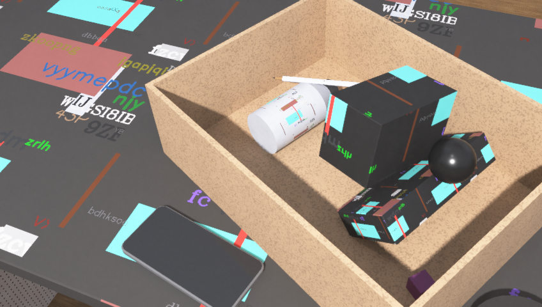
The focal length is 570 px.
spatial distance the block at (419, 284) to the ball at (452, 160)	13.2cm
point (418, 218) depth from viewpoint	59.7cm
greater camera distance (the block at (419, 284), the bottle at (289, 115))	the bottle
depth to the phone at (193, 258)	64.0cm
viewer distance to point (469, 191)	69.0cm
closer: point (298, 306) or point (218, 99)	point (298, 306)
